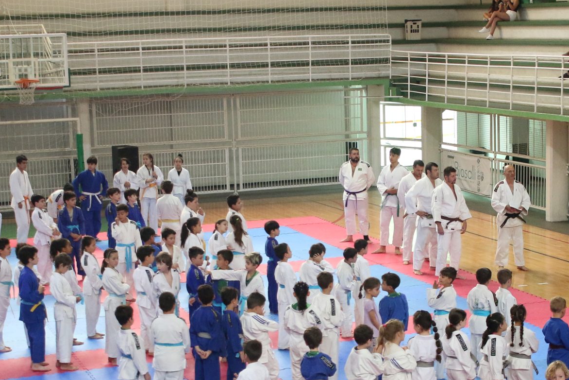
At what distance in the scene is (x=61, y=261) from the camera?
1282cm

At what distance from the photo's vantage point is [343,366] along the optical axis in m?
13.8

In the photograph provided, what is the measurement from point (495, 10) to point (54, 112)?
10.8 m

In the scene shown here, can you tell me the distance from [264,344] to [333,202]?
1405cm

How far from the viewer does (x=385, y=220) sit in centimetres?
1963

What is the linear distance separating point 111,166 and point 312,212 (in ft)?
16.6

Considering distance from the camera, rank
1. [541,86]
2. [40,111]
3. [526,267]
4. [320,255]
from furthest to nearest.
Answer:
[40,111] → [541,86] → [526,267] → [320,255]

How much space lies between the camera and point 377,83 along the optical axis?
27247 millimetres

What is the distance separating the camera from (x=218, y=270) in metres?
14.0

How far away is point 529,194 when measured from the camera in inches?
931

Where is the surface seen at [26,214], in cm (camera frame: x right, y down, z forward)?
(-482, 47, 2082)

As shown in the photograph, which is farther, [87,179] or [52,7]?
[52,7]

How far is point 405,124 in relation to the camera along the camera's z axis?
94.7 feet

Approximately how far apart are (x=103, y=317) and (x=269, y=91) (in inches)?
443

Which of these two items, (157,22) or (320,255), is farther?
(157,22)

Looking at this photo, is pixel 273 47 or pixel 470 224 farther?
pixel 273 47

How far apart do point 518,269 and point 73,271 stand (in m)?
8.05

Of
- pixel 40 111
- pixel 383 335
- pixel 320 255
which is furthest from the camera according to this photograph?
pixel 40 111

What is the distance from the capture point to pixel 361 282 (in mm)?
13666

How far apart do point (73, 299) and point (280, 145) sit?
48.5 feet

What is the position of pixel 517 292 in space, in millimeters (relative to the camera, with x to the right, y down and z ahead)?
(3537, 1549, 16509)

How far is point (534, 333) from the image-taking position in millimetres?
11312

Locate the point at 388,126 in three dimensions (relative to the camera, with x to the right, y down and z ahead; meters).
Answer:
(2.73, -1.65, 28.86)
